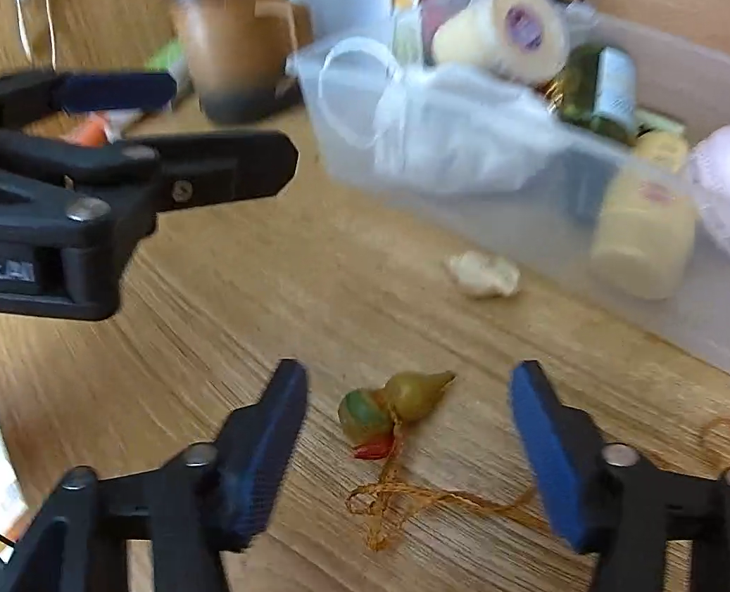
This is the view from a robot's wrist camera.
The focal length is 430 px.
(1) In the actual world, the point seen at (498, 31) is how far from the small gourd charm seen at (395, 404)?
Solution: 190mm
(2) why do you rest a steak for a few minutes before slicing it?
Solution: Resting lets the juices settle and thicken so less runs out when you cut it.
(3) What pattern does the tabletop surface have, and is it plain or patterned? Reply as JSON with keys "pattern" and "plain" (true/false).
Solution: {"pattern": "wood grain", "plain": false}
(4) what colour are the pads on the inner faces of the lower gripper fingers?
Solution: The pads are blue.
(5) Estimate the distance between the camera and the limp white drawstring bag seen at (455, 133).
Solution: 148mm
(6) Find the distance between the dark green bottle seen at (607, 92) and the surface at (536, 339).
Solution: 117mm
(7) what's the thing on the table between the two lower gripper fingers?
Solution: a small gourd-shaped charm on a string
